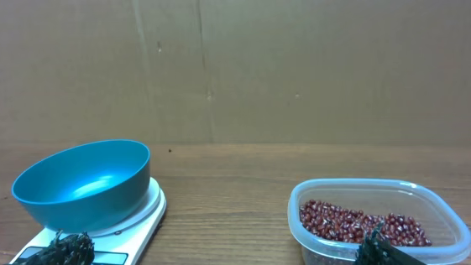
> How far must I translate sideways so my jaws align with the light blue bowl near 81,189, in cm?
22.5 cm to the left
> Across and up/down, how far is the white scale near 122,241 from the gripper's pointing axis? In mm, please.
132 mm to the left, 174 mm down
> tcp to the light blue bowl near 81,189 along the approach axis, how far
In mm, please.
278 mm
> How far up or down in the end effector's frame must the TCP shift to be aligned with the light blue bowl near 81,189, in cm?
15.7 cm down
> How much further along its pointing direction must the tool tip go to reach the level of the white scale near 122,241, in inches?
7.4 in
